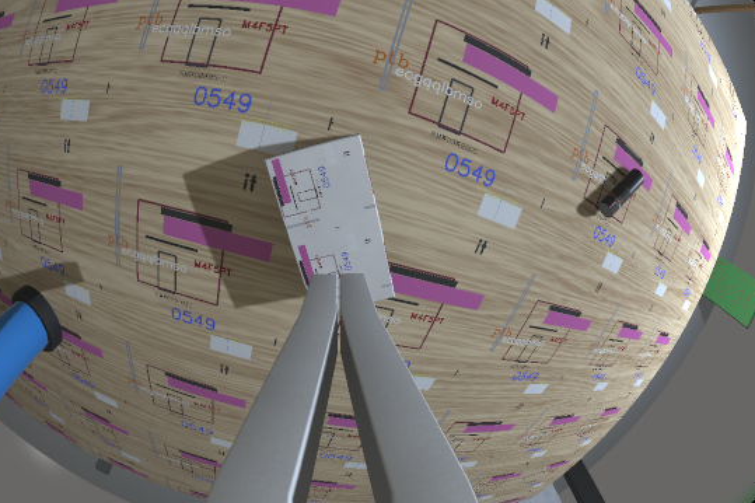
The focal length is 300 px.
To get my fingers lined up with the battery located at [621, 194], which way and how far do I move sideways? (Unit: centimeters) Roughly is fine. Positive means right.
26
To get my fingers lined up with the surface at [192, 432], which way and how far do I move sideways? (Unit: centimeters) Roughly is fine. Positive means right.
-19
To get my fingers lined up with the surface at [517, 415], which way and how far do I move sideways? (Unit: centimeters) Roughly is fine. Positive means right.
25
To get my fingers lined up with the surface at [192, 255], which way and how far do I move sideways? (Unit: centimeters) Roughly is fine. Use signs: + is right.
-11
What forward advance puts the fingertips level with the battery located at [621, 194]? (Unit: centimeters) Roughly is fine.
9
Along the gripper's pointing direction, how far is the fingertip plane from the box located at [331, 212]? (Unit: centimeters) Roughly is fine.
7
